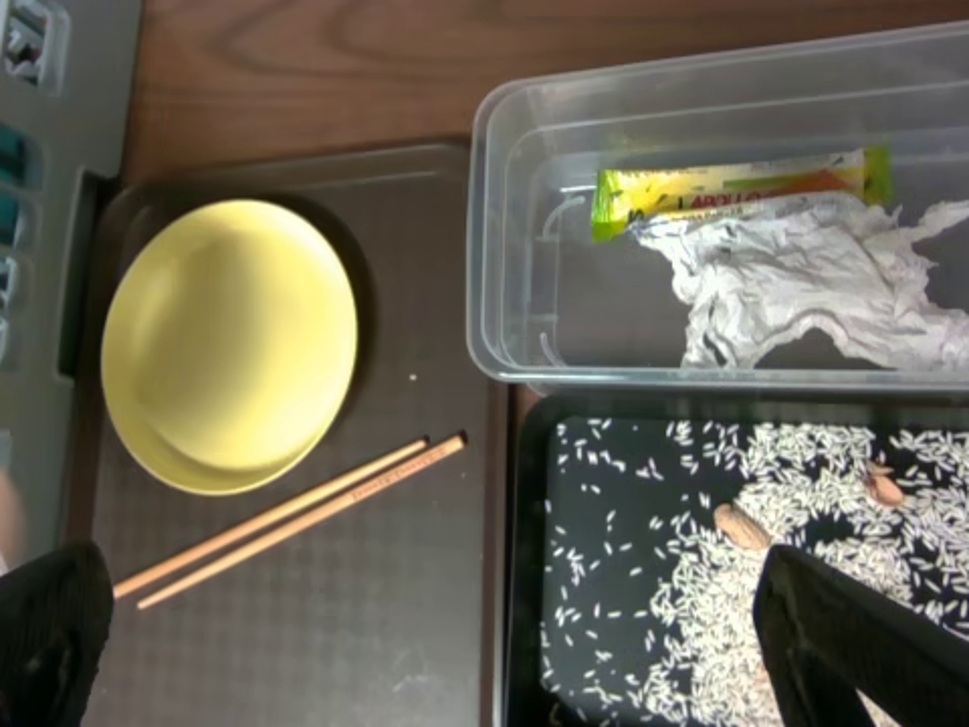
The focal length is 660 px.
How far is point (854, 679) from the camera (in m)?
0.07
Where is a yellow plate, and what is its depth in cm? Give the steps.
Position in the image: (231, 340)
Opposite edges: (229, 202), (229, 493)
Size in the image = 493 - 202 = 291 px
True size ≈ 18.5 cm
Distance from the camera = focal length * true size / size in the image = 660 * 18.5 / 291 = 42.0 cm
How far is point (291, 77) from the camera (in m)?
0.45
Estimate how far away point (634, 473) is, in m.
0.34
